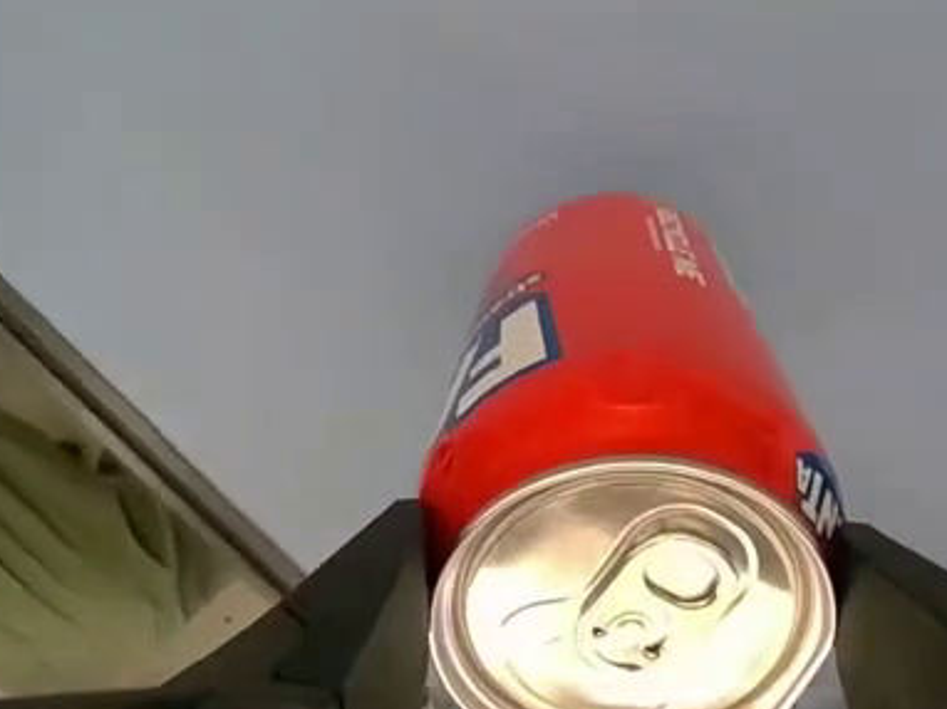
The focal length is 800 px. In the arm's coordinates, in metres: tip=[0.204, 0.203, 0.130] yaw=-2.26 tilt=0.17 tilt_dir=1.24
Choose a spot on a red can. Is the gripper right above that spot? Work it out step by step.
Red can: pixel (618, 469)
Where the gripper would land: (640, 557)
Offset right in the picture: about -0.001 m
Offset up in the picture: about 0.022 m
Picture right, in the arm's axes = (cos(yaw), sin(yaw)) = (cos(-2.26), sin(-2.26)) = (-0.636, -0.772)
Picture up, in the arm's axes = (-sin(yaw), cos(yaw)) = (0.772, -0.636)
Move = offset right * picture right + offset up * picture up = -0.001 * (-0.636, -0.772) + 0.022 * (0.772, -0.636) = (0.018, -0.013) m
Goal = tip + move = (0.204, 0.203) + (0.018, -0.013) = (0.222, 0.190) m
Distance to move = sqrt(0.018^2 + (-0.013)^2) = 0.022 m
Lined up (within 0.02 m)? 0.022 >= 0.02, so no
